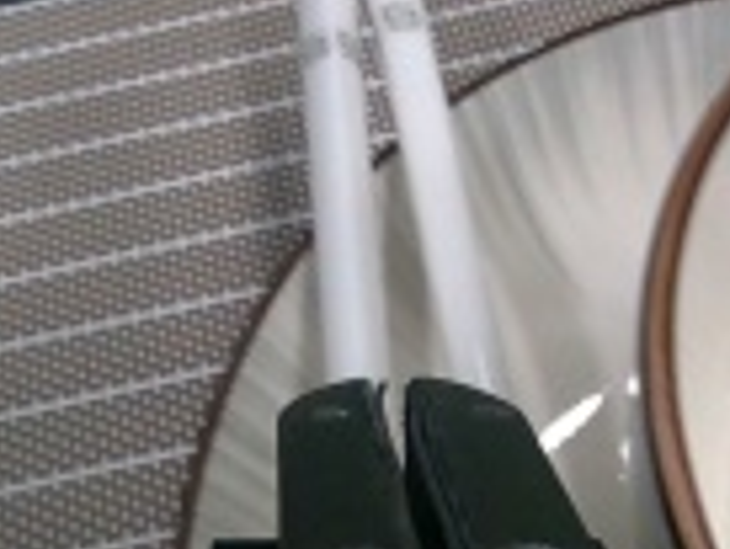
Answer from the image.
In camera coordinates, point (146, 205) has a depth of 19.6 cm.
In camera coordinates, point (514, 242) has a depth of 16.0 cm.
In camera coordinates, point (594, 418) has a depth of 15.4 cm.
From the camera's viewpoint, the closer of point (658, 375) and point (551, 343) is point (658, 375).
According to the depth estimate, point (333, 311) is 12.6 cm from the camera.
